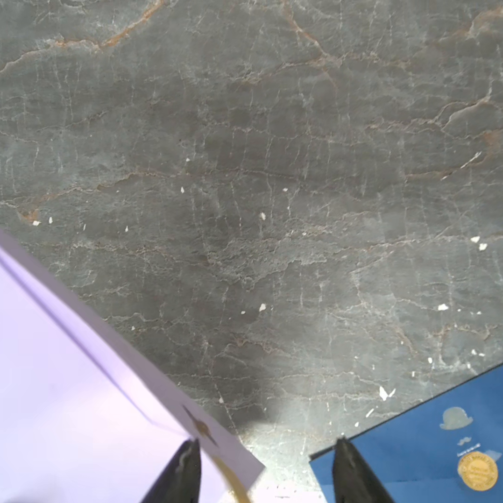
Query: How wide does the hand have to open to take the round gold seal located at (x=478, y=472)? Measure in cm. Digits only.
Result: 2.6
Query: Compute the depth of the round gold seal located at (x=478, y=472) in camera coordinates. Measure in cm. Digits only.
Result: 22.9
